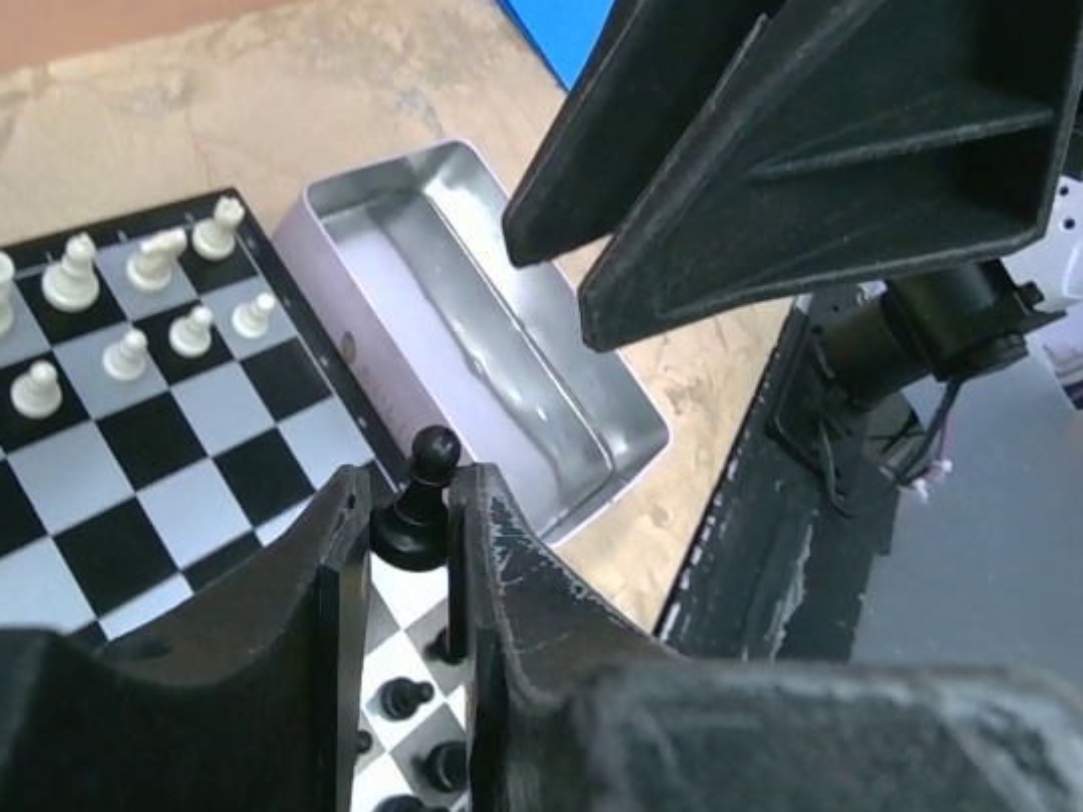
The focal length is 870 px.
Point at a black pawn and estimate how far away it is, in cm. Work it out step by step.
Position in the image: (406, 523)
Endpoints: (404, 567), (426, 426)
Size in pixels = sqrt((426 - 404)^2 + (567 - 426)^2) = 143 px
Actual size ≈ 2.3 cm
Depth = focal length * actual size / size in pixels = 870 * 2.3 / 143 = 14.0 cm
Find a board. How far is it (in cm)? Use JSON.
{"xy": [59, 531], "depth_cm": 29.1}
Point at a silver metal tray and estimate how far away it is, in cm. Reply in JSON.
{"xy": [549, 400], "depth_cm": 45.9}
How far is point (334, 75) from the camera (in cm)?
49.0
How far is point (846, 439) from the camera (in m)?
0.571
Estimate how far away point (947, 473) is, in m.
0.619
